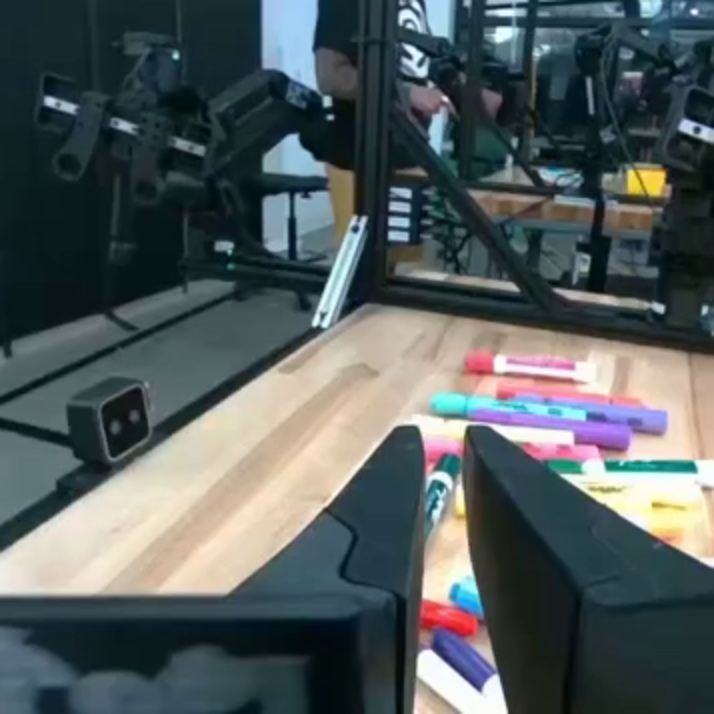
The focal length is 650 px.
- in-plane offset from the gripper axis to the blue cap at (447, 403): 3.1 cm to the right / 16.7 cm down
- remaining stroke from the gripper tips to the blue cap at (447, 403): 38.2 cm
